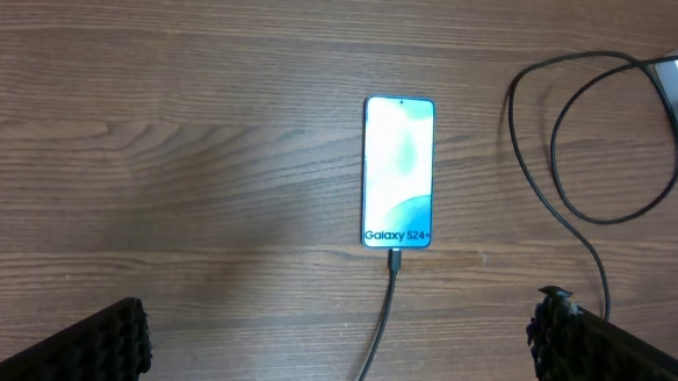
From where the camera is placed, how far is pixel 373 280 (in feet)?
1.32

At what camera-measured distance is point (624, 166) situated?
461 millimetres

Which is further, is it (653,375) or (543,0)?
(543,0)

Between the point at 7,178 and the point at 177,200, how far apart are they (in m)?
0.15

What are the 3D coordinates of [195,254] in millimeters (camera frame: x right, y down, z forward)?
(-141, 63, 367)

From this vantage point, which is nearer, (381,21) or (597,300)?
(381,21)

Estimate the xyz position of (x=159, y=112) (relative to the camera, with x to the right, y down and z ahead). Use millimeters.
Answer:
(-173, -75, 357)

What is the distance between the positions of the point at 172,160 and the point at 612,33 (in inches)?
20.57

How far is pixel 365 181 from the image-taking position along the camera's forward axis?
0.39m

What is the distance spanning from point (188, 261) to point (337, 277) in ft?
0.49

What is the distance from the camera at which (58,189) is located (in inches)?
13.44

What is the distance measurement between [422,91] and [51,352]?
397 millimetres

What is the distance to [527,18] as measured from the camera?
16.96 inches

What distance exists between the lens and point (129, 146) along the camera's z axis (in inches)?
13.88

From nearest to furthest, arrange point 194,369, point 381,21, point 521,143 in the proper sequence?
point 194,369
point 381,21
point 521,143

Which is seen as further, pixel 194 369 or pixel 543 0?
pixel 543 0

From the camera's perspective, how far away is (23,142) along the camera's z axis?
33.5 cm

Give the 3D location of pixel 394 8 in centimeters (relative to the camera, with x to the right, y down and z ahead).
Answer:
(5.9, -19.4, 40.0)

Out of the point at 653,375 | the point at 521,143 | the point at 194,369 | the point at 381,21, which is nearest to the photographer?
the point at 653,375

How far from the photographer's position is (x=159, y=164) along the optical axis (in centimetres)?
35.8

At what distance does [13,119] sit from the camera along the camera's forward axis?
33.2 cm

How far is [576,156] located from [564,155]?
16 millimetres

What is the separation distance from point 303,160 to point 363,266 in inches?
5.04
